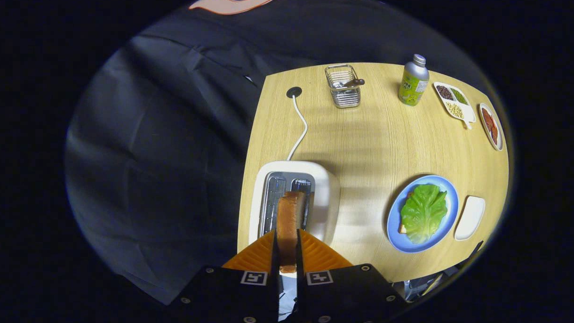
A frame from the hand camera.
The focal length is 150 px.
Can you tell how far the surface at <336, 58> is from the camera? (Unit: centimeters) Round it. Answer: 51cm
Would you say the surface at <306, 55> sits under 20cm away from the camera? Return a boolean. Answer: false
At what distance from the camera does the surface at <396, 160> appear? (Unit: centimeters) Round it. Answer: 30cm
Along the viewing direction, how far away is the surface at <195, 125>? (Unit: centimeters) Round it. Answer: 62cm
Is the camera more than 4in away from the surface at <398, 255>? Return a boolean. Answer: true
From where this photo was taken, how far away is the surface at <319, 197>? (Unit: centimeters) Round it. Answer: 20cm
